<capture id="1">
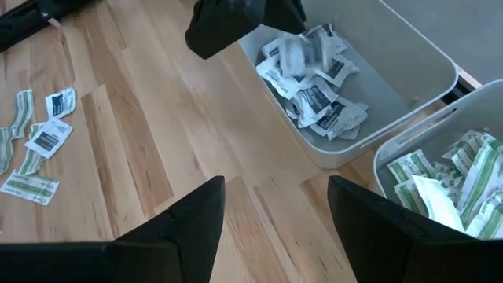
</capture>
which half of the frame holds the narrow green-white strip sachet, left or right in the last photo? Right.
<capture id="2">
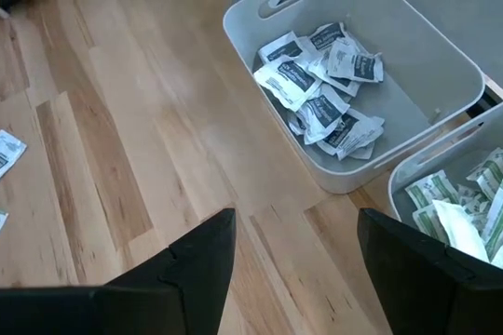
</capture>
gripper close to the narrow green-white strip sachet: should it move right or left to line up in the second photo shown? Right.
